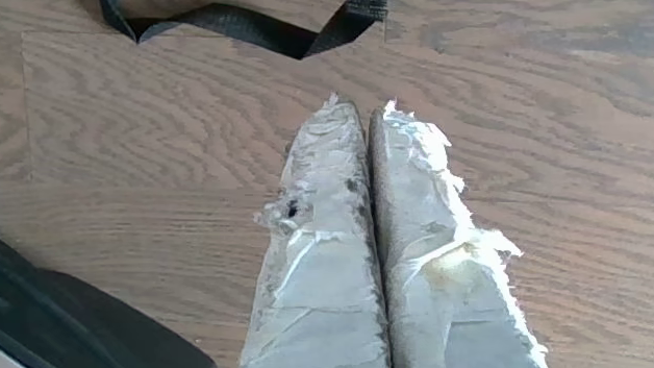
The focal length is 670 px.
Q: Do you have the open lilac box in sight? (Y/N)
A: N
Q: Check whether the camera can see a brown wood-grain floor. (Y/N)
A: Y
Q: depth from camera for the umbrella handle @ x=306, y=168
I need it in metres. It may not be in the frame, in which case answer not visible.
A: not visible
